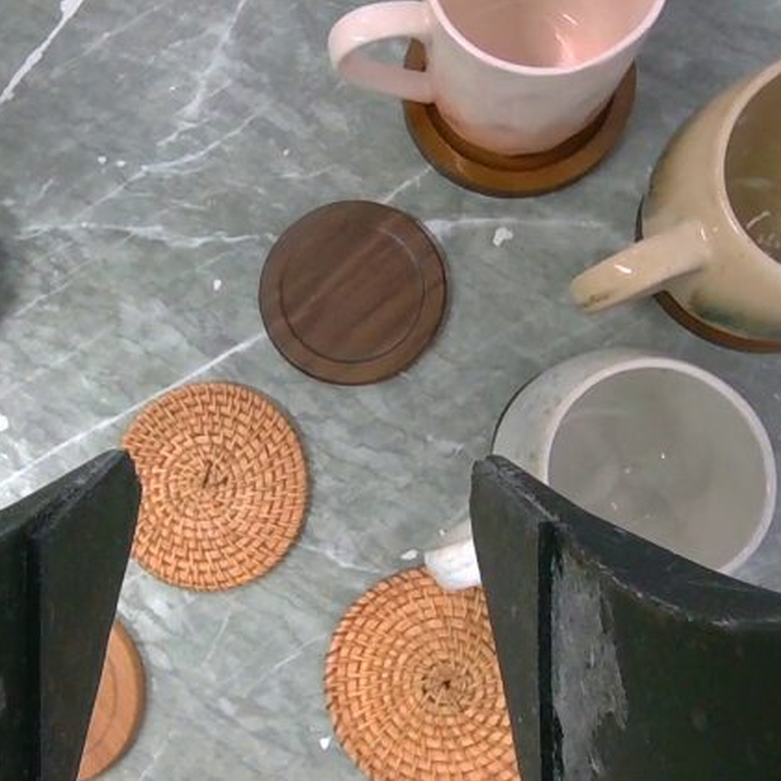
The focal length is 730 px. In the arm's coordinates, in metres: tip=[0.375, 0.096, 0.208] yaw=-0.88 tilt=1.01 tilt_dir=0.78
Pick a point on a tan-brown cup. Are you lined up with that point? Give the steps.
Tan-brown cup: at (776, 206)
Where the gripper would land if it went straight down: (379, 464)
Offset right in the picture ≈ 0.175 m
Offset up in the picture ≈ 0.113 m
Picture right, in the arm's axes = (cos(yaw), sin(yaw)) = (cos(-0.88), sin(-0.88)) = (0.637, -0.771)
Picture up, in the arm's axes = (-sin(yaw), cos(yaw)) = (0.771, 0.637)
Move = offset right × picture right + offset up × picture up = 0.175 × (0.637, -0.771) + 0.113 × (0.771, 0.637) = (0.199, -0.063) m
New position = tip + move = (0.375, 0.096) + (0.199, -0.063) = (0.574, 0.033) m
Distance to move = √(0.199² + (-0.063)²) = 0.209 m
Lined up (within 0.02 m)? 0.209 ≥ 0.02, so no
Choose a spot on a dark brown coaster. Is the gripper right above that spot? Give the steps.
Dark brown coaster: at (351, 281)
Where the gripper would land if it went straight down: (379, 464)
Offset right in the picture ≈ -0.014 m
Offset up in the picture ≈ 0.087 m
Picture right, in the arm's axes = (cos(yaw), sin(yaw)) = (cos(-0.88), sin(-0.88)) = (0.637, -0.771)
Picture up, in the arm's axes = (-sin(yaw), cos(yaw)) = (0.771, 0.637)
Move = offset right × picture right + offset up × picture up = -0.014 × (0.637, -0.771) + 0.087 × (0.771, 0.637) = (0.058, 0.066) m
New position = tip + move = (0.375, 0.096) + (0.058, 0.066) = (0.433, 0.162) m
Distance to move = √(0.058² + 0.066²) = 0.088 m
Lined up (within 0.02 m)? 0.088 ≥ 0.02, so no
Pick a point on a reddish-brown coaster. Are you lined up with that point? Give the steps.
Reddish-brown coaster: at (216, 449)
Where the gripper would land if it went straight down: (379, 464)
Offset right in the picture ≈ -0.078 m
Offset up in the picture ≈ 0.006 m
Picture right, in the arm's axes = (cos(yaw), sin(yaw)) = (cos(-0.88), sin(-0.88)) = (0.637, -0.771)
Picture up, in the arm's axes = (-sin(yaw), cos(yaw)) = (0.771, 0.637)
Move = offset right × picture right + offset up × picture up = -0.078 × (0.637, -0.771) + 0.006 × (0.771, 0.637) = (-0.045, 0.064) m
New position = tip + move = (0.375, 0.096) + (-0.045, 0.064) = (0.330, 0.160) m
Distance to move = √((-0.045)² + 0.064²) = 0.078 m
Lined up (within 0.02 m)? 0.078 ≥ 0.02, so no
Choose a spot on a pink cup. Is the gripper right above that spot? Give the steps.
Pink cup: at (533, 26)
Where the gripper would land if it went straight down: (379, 464)
Offset right in the picture ≈ 0.072 m
Offset up in the picture ≈ 0.202 m
Picture right, in the arm's axes = (cos(yaw), sin(yaw)) = (cos(-0.88), sin(-0.88)) = (0.637, -0.771)
Picture up, in the arm's axes = (-sin(yaw), cos(yaw)) = (0.771, 0.637)
Move = offset right × picture right + offset up × picture up = 0.072 × (0.637, -0.771) + 0.202 × (0.771, 0.637) = (0.202, 0.073) m
New position = tip + move = (0.375, 0.096) + (0.202, 0.073) = (0.577, 0.169) m
Distance to move = √(0.202² + 0.073²) = 0.215 m
Lined up (within 0.02 m)? 0.215 ≥ 0.02, so no
